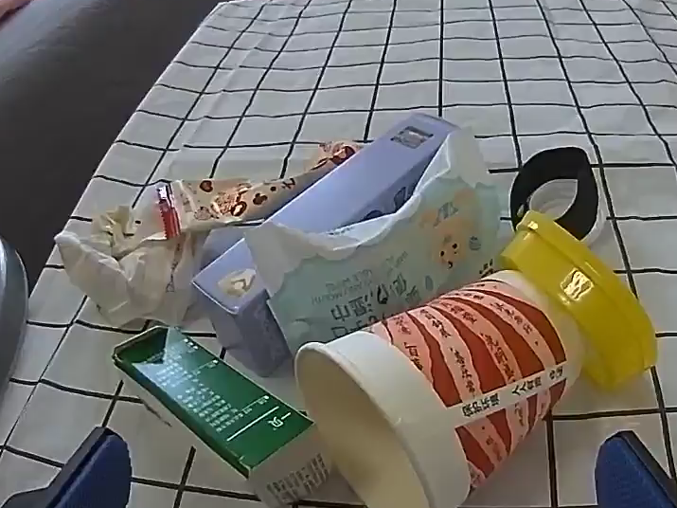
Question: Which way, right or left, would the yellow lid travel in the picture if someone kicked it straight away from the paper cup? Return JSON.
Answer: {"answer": "right"}

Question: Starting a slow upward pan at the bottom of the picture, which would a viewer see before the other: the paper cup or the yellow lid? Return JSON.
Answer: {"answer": "the paper cup"}

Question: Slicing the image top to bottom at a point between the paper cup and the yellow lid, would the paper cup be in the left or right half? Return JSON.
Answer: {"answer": "left"}

